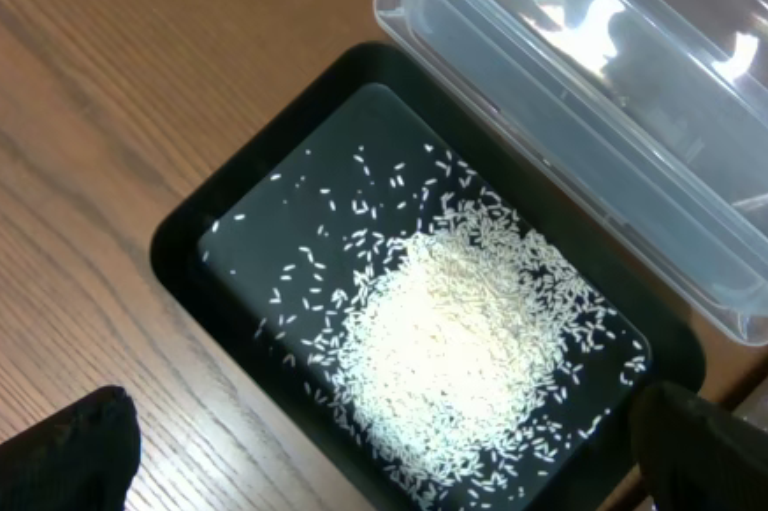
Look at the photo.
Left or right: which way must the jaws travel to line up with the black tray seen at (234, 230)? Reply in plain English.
Relative to my fingers, the black tray is on my left.
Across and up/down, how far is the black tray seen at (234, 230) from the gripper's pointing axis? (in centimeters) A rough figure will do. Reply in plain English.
To center the black tray seen at (234, 230) on the tool axis, the gripper moves 9 cm to the left and 9 cm down.
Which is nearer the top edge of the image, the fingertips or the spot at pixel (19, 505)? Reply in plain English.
The fingertips are nearer the top of the image than the spot at pixel (19, 505).
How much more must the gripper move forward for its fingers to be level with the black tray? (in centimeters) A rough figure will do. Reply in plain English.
For the fingertips to be even with the black tray, the arm must advance 23 cm.
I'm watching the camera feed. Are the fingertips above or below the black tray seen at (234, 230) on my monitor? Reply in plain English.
In the 2D image, the fingertips are below the black tray seen at (234, 230).
